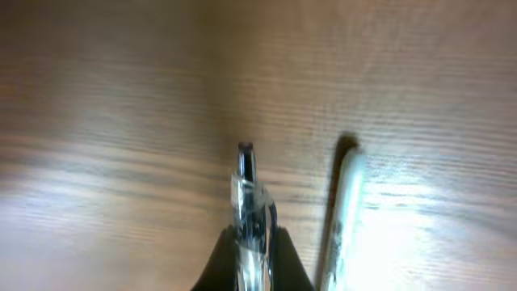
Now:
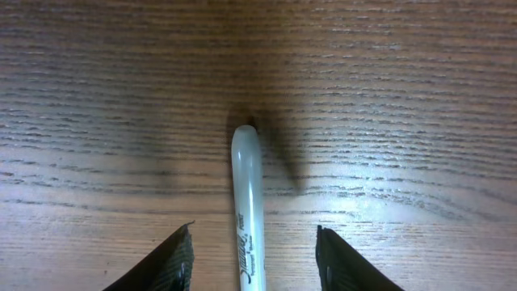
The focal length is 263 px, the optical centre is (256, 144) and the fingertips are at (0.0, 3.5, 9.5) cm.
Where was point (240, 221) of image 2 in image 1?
[338, 227]
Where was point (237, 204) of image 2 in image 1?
[341, 211]
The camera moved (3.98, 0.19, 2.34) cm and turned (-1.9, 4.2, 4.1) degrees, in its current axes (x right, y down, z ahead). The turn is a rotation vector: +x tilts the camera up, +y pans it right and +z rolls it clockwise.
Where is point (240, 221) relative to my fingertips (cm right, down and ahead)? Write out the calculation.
In image 1: (338, 227)
Lens distortion: small
Without the rotation = (338, 227) rotated by (1.9, -4.2, -4.1) degrees = (322, 211)
Disparity in x = 322 − 240 = 82 px
Pixels from centre = 322 − 256 = 66 px
Depth = (focal length × move right − pixels from centre × move ahead) ÷ disparity = (263 × 3.98 − 66 × 2.34) ÷ 82 = (1046.74 − 154.44) ÷ 82 = 892.3 ÷ 82 = 10.9 cm
Right of the camera = (x − centre x) × depth ÷ focal length = (240 − 256) × 10.9 ÷ 263 = -0.7 cm
Down from the camera = (y − centre y) × depth ÷ focal length = (221 − 144) × 10.9 ÷ 263 = 3.2 cm
Offset = (right, down, depth) − fingertips = (-0.7, 3.2, 10.9) − (0.0, 3.5, 9.5) = (-0.7, -0.3, 1.4) cm
Between the fingers? maybe
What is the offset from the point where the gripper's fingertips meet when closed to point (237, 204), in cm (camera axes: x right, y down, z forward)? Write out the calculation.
In image 1: (341, 211)
Lens distortion: small
Without the rotation = (341, 211) rotated by (1.9, -4.2, -4.1) degrees = (324, 195)
Disparity in x = 324 − 237 = 87 px
Pixels from centre = 324 − 256 = 68 px
Depth = (focal length × move right − pixels from centre × move ahead) ÷ disparity = (263 × 3.98 − 68 × 2.34) ÷ 87 = (1046.74 − 159.12) ÷ 87 = 887.62 ÷ 87 = 10.2 cm
Right of the camera = (x − centre x) × depth ÷ focal length = (237 − 256) × 10.2 ÷ 263 = -0.7 cm
Down from the camera = (y − centre y) × depth ÷ focal length = (204 − 144) × 10.2 ÷ 263 = 2.3 cm
Offset = (right, down, depth) − fingertips = (-0.7, 2.3, 10.2) − (0.0, 3.5, 9.5) = (-0.7, -1.2, 0.7) cm
Between the fingers? maybe
